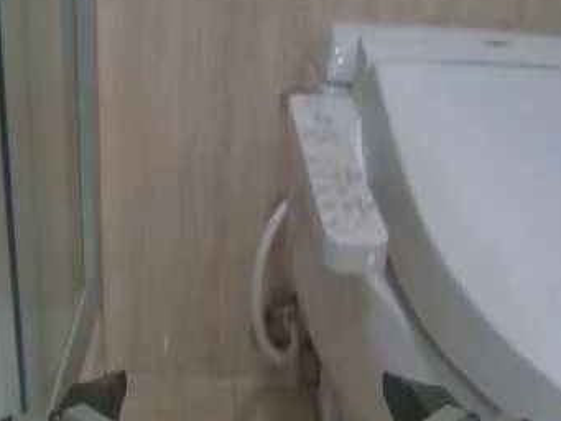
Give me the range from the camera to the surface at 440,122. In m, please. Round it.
The depth is 0.64 m.
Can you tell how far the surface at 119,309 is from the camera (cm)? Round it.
Around 104 cm.
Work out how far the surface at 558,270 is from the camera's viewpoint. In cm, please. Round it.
Roughly 51 cm.
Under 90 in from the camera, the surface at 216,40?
Yes
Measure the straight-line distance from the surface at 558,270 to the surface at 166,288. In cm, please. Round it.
Best guess: 72 cm.
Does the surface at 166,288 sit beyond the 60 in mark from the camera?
No
